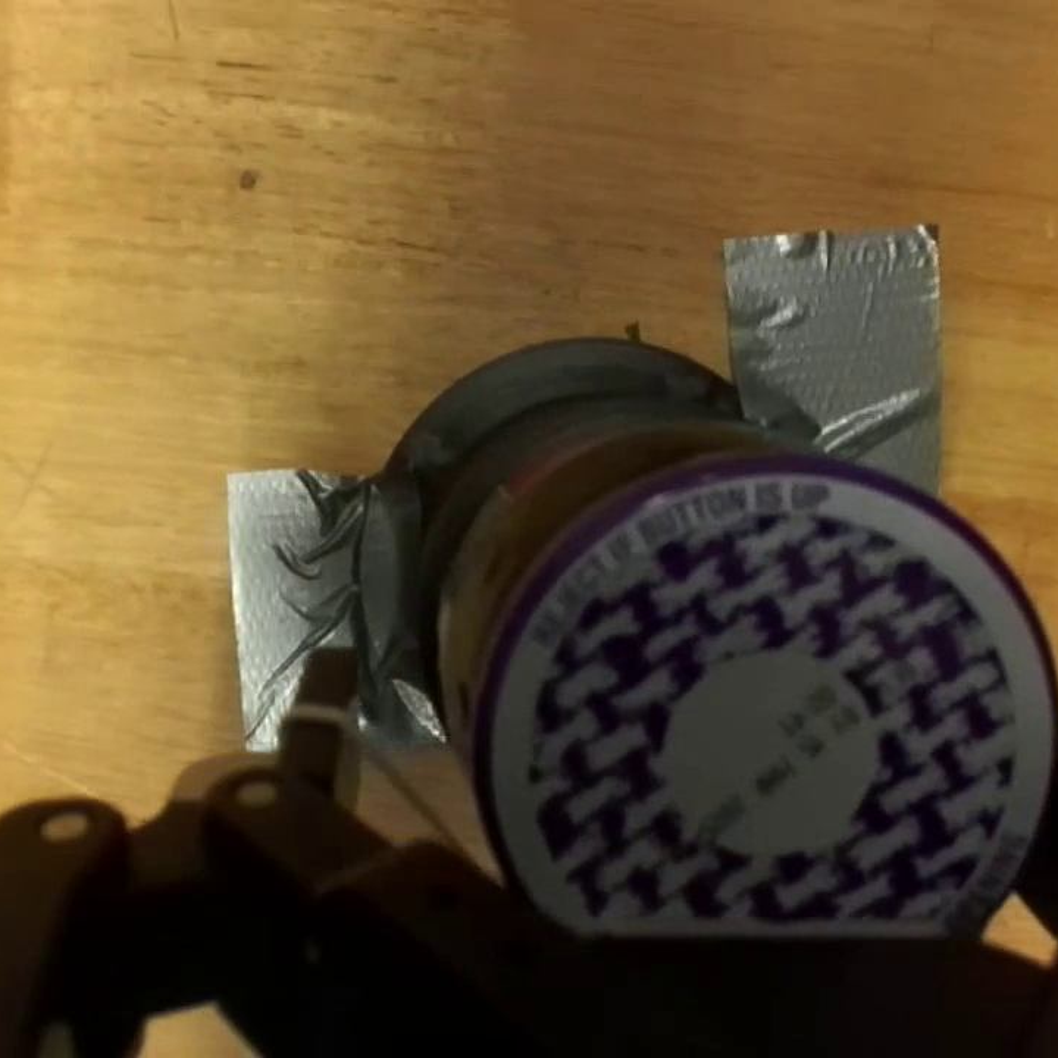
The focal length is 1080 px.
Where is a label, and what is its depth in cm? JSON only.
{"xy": [769, 717], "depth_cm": 12.1}
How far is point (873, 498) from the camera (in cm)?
11.8
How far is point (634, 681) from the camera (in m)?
0.12
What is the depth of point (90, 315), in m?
0.25
